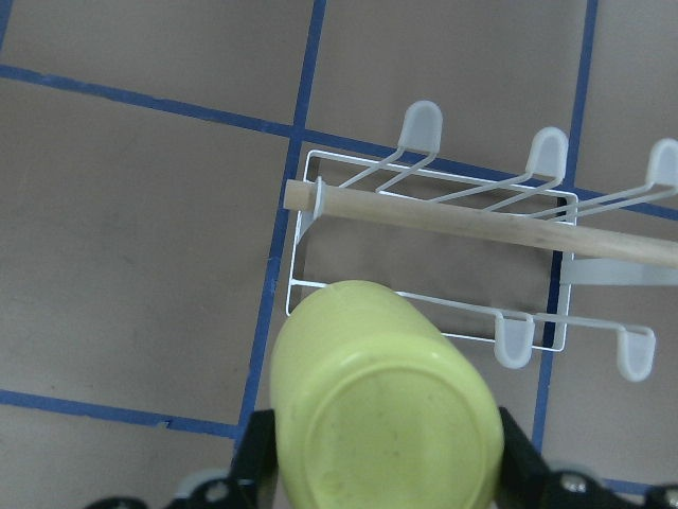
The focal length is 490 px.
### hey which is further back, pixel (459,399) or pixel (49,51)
pixel (49,51)

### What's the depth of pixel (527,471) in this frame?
roughly 115mm

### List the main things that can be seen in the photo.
A yellow-green rounded object, a white wire rack, a wooden rod, blue lines, black gripper parts

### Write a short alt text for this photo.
A gripper holds a yellow-green rounded object above a white wire rack with a wooden rod across it.

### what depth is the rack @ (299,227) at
roughly 388mm

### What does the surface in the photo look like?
It is a plain greyish-brown surface marked with a grid of blue lines.

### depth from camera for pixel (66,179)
roughly 372mm

